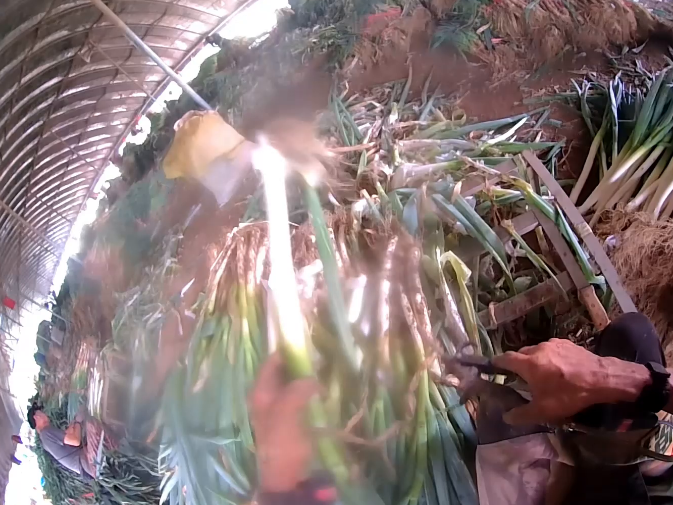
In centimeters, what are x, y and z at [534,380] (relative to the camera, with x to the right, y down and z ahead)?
(20.1, 13.2, 25.3)

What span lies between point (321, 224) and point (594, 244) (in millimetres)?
571

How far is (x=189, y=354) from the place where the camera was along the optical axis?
2.119ft

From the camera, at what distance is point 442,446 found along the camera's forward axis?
41.8cm

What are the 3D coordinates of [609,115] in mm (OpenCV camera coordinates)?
(930, -508, 693)

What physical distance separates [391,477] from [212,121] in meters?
1.964

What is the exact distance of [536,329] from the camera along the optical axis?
68.1 cm

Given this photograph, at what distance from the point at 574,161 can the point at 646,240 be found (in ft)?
1.479

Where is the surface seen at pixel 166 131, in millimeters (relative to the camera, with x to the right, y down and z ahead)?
(-3847, -2680, 5830)

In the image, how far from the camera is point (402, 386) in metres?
0.495

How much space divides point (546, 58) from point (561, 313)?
3.929 ft

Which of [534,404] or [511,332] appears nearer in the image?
[534,404]

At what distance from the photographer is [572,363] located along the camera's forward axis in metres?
0.233

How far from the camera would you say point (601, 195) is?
2.079 ft

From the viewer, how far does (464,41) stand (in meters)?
1.298

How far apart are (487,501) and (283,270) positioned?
442mm

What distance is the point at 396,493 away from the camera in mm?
384

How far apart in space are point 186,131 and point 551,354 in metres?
1.957

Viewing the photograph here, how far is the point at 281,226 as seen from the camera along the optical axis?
0.395 meters
